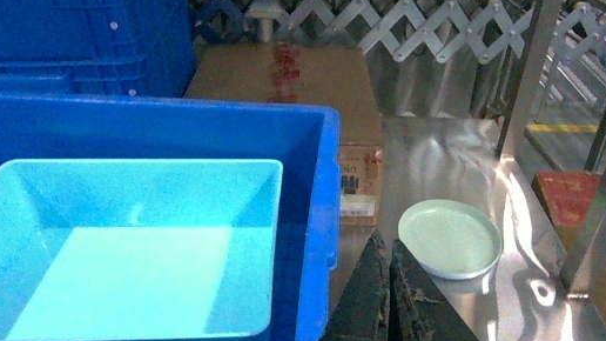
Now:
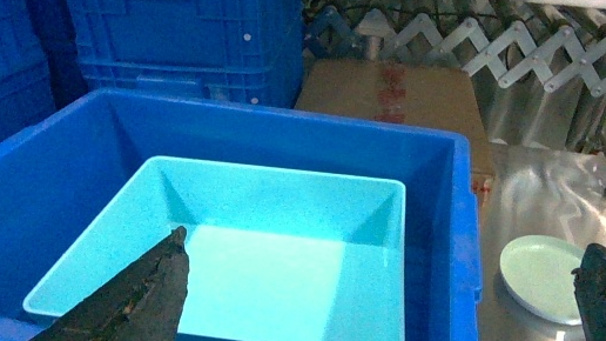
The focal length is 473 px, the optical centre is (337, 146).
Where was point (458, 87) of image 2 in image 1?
[351, 64]
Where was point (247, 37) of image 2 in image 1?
[113, 25]
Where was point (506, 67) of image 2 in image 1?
[399, 41]
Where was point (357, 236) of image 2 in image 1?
[243, 220]
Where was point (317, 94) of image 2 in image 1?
[208, 81]
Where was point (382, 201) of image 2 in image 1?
[262, 182]
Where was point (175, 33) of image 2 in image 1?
[31, 25]
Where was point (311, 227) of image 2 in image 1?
[195, 216]
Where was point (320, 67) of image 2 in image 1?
[211, 53]
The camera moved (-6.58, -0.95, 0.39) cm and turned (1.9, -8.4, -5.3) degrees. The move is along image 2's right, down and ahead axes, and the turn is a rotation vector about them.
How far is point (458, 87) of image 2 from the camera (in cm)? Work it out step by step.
In image 1: (351, 64)
Lens distortion: small
Corrected for the turn = (351, 64) rotated by (-1.9, 8.4, 5.3) degrees = (428, 84)
Shift in x = 428 − 458 = -30 px
Pixels from centre = 428 − 337 = 91 px
Depth = (focal length × move right − pixels from centre × move ahead) / shift = (473 × (-6.58) − 91 × 0.39) / (-30) = (-3112.34 − 35.49) / (-30) = -3147.83 / (-30) = 104.9 cm
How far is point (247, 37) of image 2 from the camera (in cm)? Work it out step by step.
In image 1: (113, 25)
Lens distortion: small
Corrected for the turn = (113, 25) rotated by (-1.9, 8.4, 5.3) degrees = (205, 32)
Shift in x = 205 − 247 = -42 px
Pixels from centre = 205 − 337 = -132 px
Depth = (focal length × move right − pixels from centre × move ahead) / shift = (473 × (-6.58) − (-132) × 0.39) / (-42) = (-3112.34 − (-51.48)) / (-42) = -3060.86 / (-42) = 72.9 cm
